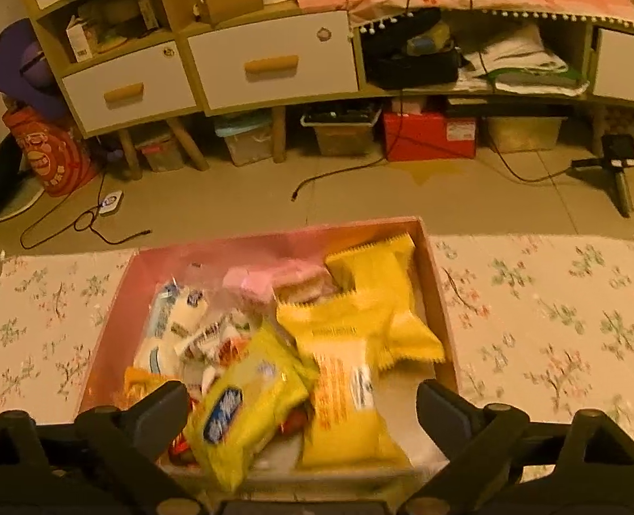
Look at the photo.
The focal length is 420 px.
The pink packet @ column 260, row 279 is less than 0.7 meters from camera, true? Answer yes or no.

yes

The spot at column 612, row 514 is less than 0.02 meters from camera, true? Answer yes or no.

no

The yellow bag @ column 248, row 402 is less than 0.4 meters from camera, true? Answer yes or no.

yes

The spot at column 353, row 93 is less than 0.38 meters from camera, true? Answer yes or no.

no

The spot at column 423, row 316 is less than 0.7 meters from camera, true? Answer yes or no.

yes

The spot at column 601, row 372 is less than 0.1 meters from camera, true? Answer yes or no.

no

